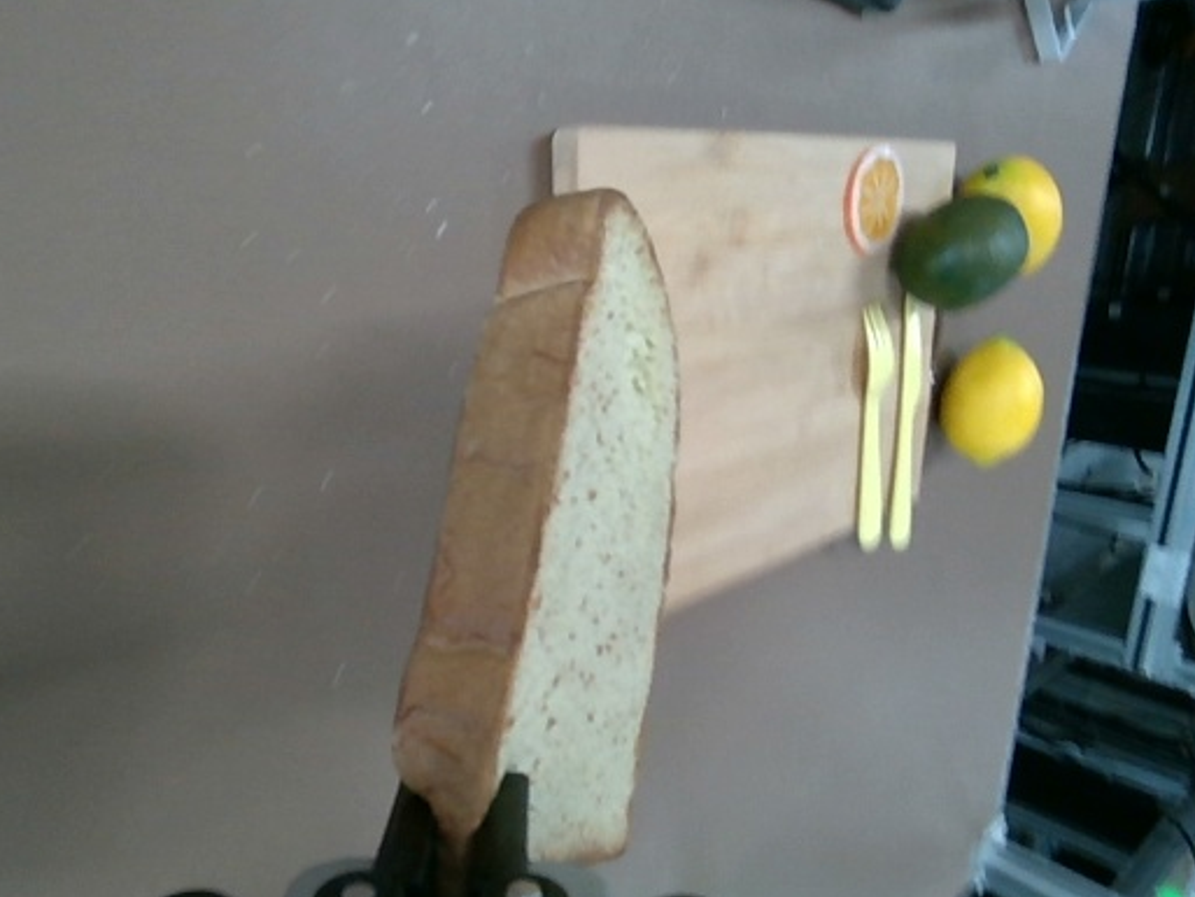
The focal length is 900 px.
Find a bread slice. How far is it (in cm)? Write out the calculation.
Pixel: (529, 665)
Endpoints: (512, 771), (603, 191)
Apparent span = √((603 − 512)² + (771 − 191)²) = 587 px
Actual span ≈ 10.3 cm
Depth = focal length × actual span ÷ apparent span = 900 × 10.3 ÷ 587 = 15.8 cm
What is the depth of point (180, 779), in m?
0.338
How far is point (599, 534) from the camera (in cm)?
15.9
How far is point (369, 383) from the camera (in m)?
0.354
